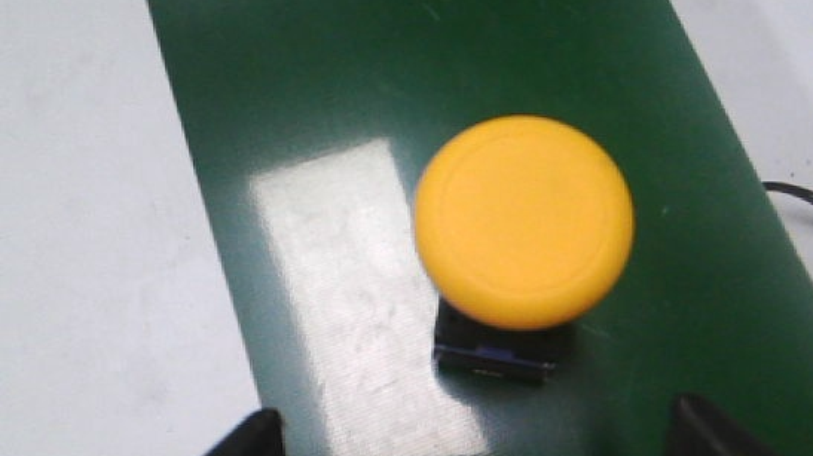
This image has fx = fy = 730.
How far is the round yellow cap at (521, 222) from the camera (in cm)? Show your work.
Actual span ~ 3.8 cm
Endpoints: (415, 222), (633, 222)
Apparent span = 633 - 415 = 218 px
Depth = focal length * actual span / apparent span = 730 * 3.8 / 218 = 12.7 cm
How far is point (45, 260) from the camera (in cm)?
26.9
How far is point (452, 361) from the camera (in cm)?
18.2
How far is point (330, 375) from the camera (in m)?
0.19
